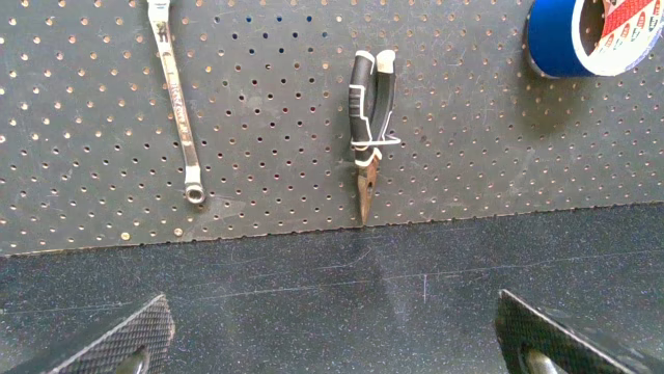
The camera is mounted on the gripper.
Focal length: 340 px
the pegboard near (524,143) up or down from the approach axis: Down.
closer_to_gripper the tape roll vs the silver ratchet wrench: The silver ratchet wrench.
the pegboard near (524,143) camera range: 36.0 centimetres.
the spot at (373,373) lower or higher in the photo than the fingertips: Lower.
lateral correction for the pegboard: Right.
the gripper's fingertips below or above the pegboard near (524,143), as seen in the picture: Below.
